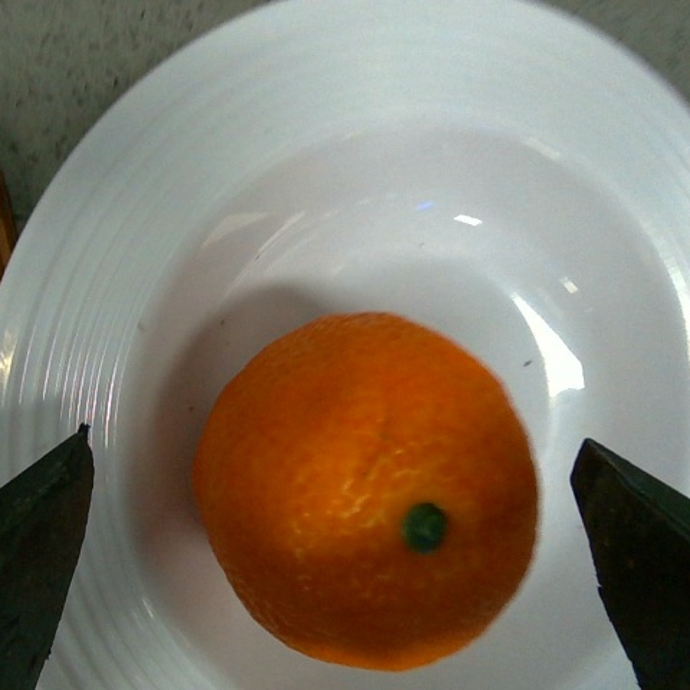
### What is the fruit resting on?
The fruit is resting on a white plate.

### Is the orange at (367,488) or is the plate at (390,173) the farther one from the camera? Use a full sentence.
Seen from the camera, of the orange at (367,488) and the plate at (390,173) the further one is the plate.

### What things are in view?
An orange, a white plate, a speckled grey surface and two dark gripper fingers are in view.

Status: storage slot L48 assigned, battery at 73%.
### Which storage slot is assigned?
The assigned storage slot is L48.

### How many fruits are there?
There is one fruit.

